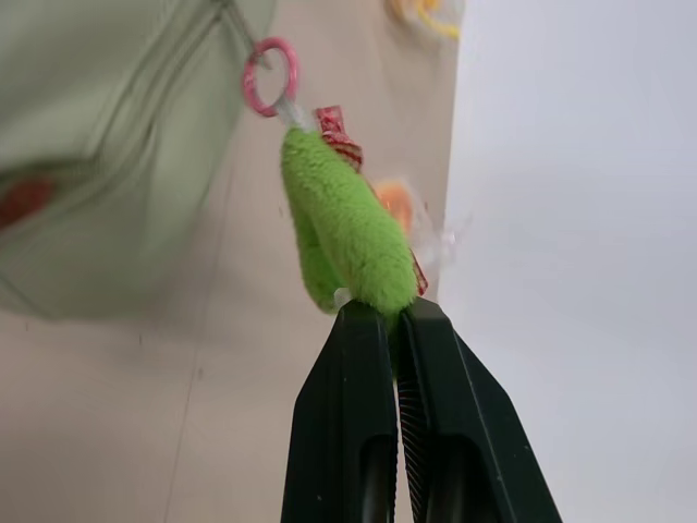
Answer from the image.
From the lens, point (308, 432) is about 6.2 cm away.
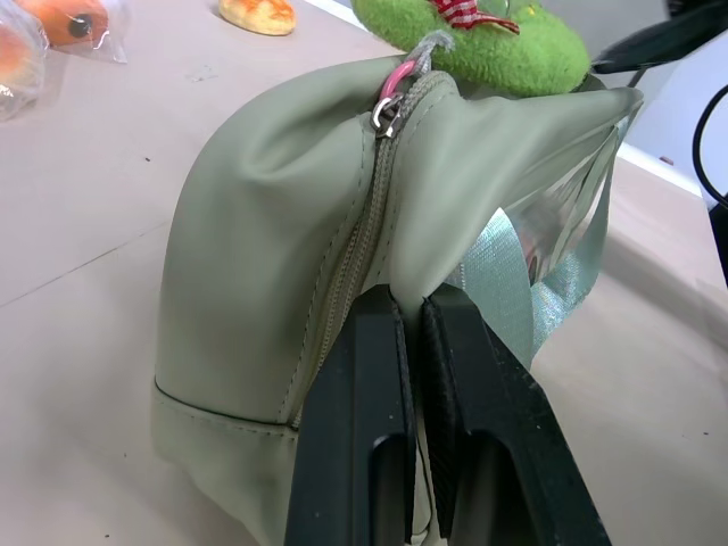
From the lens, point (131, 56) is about 41.1 cm away.
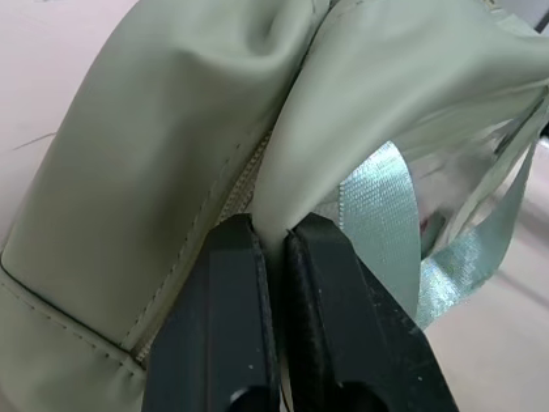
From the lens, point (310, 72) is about 10.0 cm away.
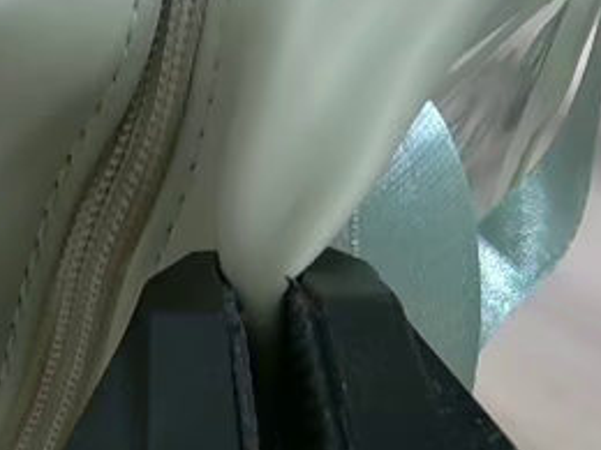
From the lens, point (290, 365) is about 7.9 cm away.
